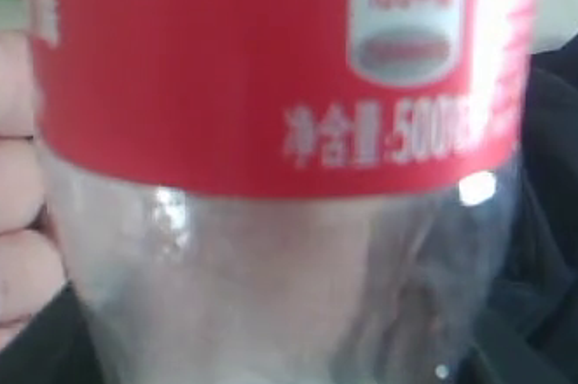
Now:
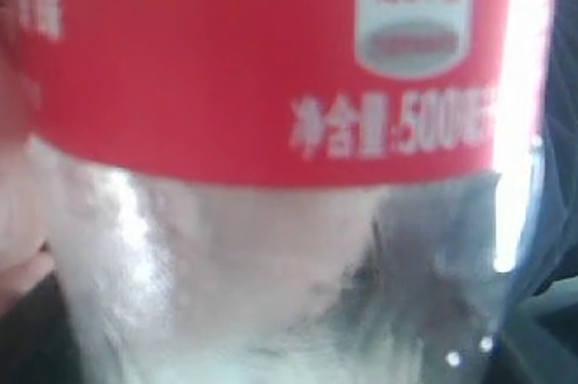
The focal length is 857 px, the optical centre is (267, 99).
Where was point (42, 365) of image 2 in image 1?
on the gripper
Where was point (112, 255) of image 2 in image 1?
moved
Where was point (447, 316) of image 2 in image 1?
moved
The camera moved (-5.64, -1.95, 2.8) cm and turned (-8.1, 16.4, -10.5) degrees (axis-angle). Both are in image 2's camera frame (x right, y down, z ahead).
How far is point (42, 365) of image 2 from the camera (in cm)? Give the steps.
In image 1: it moves with the camera, so can't triangulate
Estimated depth ≈ 8.9 cm
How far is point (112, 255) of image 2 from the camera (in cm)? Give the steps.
In image 1: it moved, so can't triangulate
Estimated depth ≈ 7.9 cm
